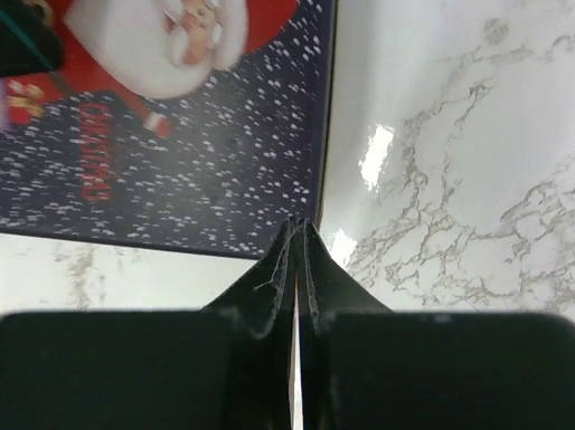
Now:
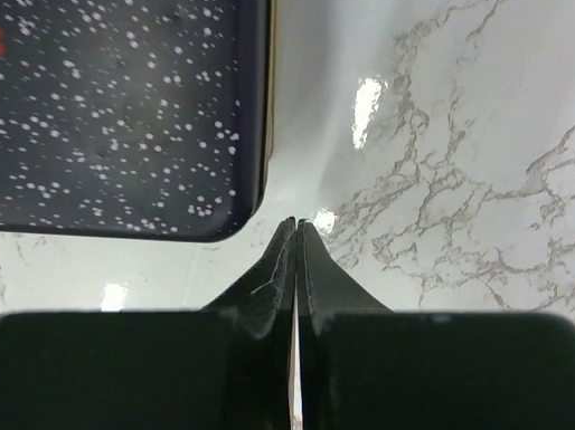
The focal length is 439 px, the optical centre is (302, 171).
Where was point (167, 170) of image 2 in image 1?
[260, 211]
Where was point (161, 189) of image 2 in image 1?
[255, 223]
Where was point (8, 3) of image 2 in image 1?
[175, 107]
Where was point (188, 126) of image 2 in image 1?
[277, 183]
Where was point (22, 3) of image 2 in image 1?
[184, 107]
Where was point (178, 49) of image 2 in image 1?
[274, 136]
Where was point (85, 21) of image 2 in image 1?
[220, 118]
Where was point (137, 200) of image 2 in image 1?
[238, 230]
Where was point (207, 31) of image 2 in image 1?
[293, 126]
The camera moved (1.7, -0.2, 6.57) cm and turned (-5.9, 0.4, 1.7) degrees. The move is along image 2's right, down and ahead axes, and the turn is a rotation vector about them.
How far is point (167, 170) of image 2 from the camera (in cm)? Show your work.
In image 1: (260, 211)
Lens distortion: small
With the camera's turn undone = (260, 211) rotated by (5.9, -0.4, -1.7) degrees = (258, 167)
Parallax in x = 258 - 167 = 91 px
Pixels from centre = 258 - 302 = -44 px
Depth = (focal length * move right - pixels from centre * move ahead) / parallax = (439 * 1.7 - (-44) * 6.57) / 91 = (746.3 - (-289.08)) / 91 = 1035.38 / 91 = 11.4 cm
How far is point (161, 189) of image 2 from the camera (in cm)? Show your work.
In image 1: (255, 223)
Lens distortion: small
With the camera's turn undone = (255, 223) rotated by (5.9, -0.4, -1.7) degrees = (253, 179)
Parallax in x = 253 - 161 = 92 px
Pixels from centre = 253 - 302 = -49 px
Depth = (focal length * move right - pixels from centre * move ahead) / parallax = (439 * 1.7 - (-49) * 6.57) / 92 = (746.3 - (-321.93)) / 92 = 1068.23 / 92 = 11.6 cm
